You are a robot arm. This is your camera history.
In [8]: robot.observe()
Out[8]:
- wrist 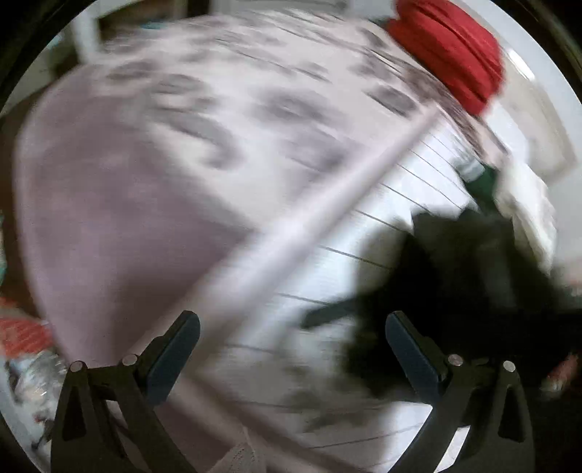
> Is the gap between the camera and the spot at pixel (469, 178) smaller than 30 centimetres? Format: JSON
{"estimate": false}
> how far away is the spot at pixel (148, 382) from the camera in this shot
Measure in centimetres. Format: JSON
{"estimate_cm": 5.4}
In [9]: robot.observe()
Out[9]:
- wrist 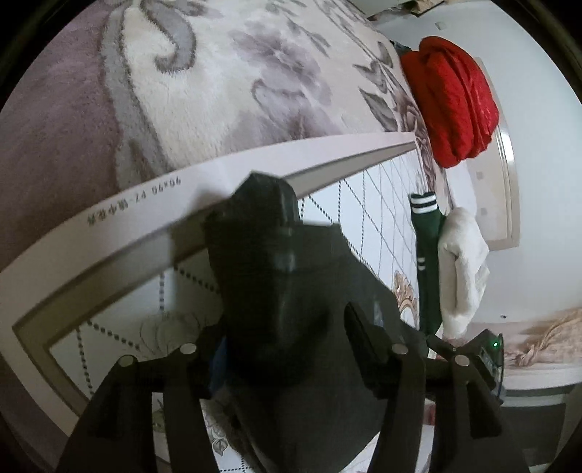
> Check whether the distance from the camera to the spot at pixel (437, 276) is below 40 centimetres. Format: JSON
{"estimate": false}
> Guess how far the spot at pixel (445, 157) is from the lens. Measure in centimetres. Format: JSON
{"estimate_cm": 93.0}
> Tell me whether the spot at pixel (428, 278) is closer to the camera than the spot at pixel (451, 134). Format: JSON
{"estimate": true}
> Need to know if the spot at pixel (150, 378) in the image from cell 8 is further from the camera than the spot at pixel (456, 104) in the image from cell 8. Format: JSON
{"estimate": false}
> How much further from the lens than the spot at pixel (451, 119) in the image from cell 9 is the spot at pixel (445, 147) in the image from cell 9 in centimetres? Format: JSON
{"estimate_cm": 14.2}
